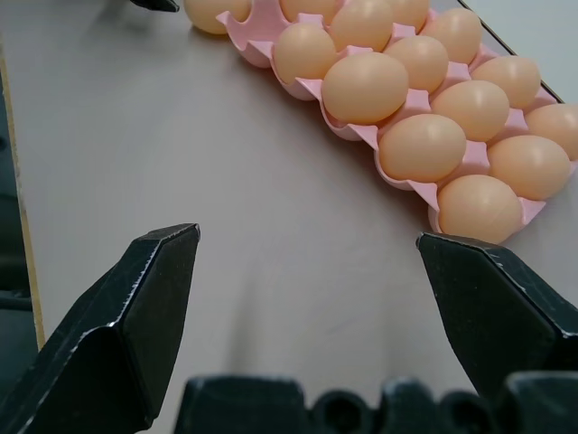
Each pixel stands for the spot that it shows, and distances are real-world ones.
Straight-line distance, the spot at (147, 290) to the spot at (377, 35): 22.6 cm.
distance from the spot at (394, 184) to the spot at (160, 253) is roughly 15.9 cm
Depth-wise, the spot at (363, 115) exceeds the spot at (160, 253) by 12.7 cm.
Between the spot at (147, 290) and the spot at (401, 20), the one that comes first in depth is the spot at (147, 290).
